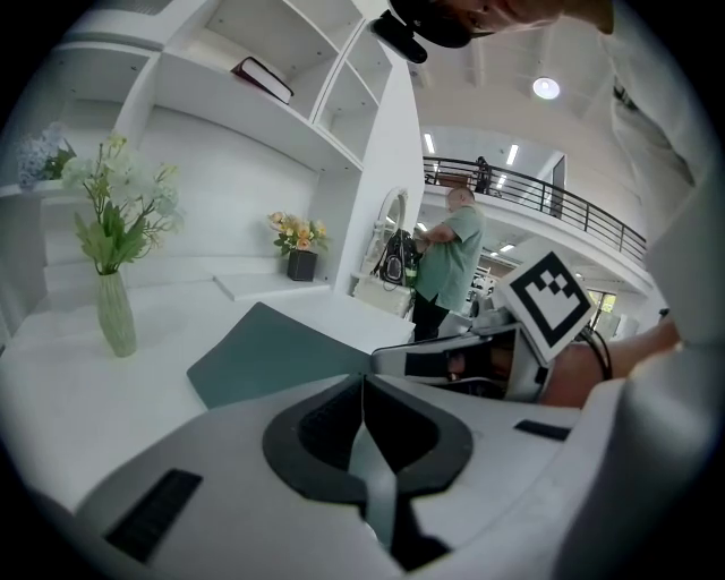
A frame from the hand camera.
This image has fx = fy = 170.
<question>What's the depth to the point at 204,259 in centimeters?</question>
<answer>The camera is separated from the point at 204,259 by 44.1 cm.</answer>
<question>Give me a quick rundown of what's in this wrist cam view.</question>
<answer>A gripper is over a white desk with a dark green-grey sheet or mat on it, and there are artificial-looking flowers around plus white shelving behind. A person is close to the camera on the right, next to a device carrying a black-and-white fiducial marker. Farther back, someone in a green shirt stands near a mirror, with a railed upper level behind them.</answer>
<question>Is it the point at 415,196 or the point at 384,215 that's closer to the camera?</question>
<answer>Looking at the point at 415,196 and the point at 384,215, what sits nearer the lens is the point at 384,215.</answer>
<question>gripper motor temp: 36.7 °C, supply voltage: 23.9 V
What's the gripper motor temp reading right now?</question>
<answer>The gripper motor temp reads 36.7 °C.</answer>
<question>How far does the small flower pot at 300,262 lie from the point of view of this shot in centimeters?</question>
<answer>In camera coordinates, the small flower pot at 300,262 has a depth of 66.0 cm.</answer>
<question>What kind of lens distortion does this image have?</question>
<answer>Strong fisheye, with dark corners</answer>
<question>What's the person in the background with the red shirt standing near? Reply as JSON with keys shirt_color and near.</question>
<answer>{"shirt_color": "green, not red", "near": "a mirror and a black bag"}</answer>
